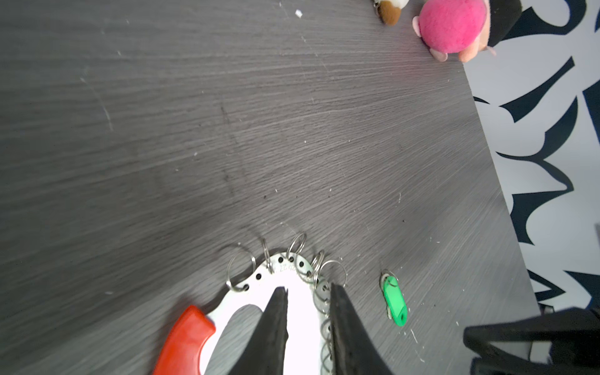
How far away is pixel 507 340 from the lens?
15.3 cm

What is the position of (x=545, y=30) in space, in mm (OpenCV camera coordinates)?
(432, -253, 378)

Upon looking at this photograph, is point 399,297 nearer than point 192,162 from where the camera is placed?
No

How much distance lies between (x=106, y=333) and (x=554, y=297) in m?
0.776

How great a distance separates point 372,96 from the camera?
0.249 m

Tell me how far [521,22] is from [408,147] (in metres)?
0.386

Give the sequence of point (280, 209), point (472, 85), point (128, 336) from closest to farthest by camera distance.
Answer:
point (128, 336)
point (280, 209)
point (472, 85)

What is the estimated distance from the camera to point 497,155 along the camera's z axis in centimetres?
48.0

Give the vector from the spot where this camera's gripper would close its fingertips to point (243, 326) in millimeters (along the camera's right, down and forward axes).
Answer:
(-41, 40, 44)

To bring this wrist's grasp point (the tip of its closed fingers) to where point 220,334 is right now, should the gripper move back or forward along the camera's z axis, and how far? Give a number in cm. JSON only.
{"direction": "forward", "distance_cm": 3.5}

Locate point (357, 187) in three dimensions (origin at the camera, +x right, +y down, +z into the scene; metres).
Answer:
(0.050, 0.008, 0.212)

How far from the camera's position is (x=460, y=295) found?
11.17 inches

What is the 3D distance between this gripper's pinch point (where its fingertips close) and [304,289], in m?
0.074

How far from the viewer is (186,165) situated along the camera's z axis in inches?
5.28

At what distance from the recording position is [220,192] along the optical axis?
0.142 metres

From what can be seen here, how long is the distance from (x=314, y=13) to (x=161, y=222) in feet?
0.749

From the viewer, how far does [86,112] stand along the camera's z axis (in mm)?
112

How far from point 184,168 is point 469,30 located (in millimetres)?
412

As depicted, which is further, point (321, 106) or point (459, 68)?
point (459, 68)

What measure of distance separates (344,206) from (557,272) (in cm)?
59.5

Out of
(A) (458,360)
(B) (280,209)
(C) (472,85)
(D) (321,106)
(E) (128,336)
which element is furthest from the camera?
(C) (472,85)

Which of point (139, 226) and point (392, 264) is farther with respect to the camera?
point (392, 264)

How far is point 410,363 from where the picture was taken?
0.698 ft

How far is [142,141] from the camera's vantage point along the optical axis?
0.124 metres

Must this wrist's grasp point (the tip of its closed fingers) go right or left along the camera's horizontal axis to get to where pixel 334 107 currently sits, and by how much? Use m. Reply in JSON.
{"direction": "right", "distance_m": 0.028}

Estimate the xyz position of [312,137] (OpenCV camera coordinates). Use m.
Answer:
(0.004, -0.036, 0.192)

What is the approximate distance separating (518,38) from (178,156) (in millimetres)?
614
